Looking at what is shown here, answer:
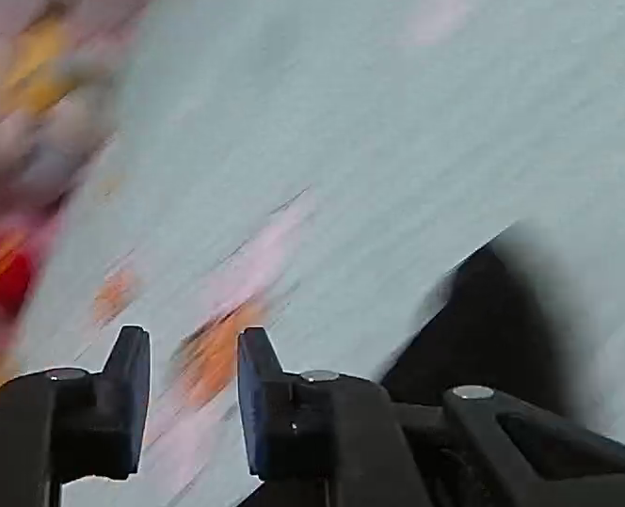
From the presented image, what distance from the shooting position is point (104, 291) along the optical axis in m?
0.767

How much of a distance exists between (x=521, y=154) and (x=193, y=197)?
407 mm

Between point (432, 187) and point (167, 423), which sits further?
point (167, 423)

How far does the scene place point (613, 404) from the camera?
0.179 m

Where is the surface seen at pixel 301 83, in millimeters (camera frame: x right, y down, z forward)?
(-7, -122, 495)

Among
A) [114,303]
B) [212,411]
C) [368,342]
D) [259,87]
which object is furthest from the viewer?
[114,303]

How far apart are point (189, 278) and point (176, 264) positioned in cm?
4.6

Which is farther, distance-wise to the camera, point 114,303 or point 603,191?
point 114,303

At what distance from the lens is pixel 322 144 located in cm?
42.3

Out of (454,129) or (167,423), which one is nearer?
(454,129)

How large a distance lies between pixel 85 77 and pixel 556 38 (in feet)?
4.450

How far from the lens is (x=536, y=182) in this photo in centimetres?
24.4

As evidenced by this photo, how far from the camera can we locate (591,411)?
18.5 centimetres

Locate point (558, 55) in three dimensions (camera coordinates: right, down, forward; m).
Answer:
(0.099, -0.075, 0.257)

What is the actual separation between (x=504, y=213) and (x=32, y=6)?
7.926 ft

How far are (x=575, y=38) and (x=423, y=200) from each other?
97 mm

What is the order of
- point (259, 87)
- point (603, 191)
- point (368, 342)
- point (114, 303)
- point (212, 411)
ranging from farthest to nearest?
point (114, 303) > point (259, 87) > point (212, 411) > point (368, 342) > point (603, 191)

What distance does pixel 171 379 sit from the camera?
47.6 centimetres

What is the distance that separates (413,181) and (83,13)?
238.0 centimetres

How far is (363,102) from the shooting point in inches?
15.53

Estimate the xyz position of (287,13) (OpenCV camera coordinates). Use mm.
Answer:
(-19, -212, 595)

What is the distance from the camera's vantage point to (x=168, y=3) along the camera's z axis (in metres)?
1.360

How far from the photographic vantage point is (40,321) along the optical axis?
108.3 cm
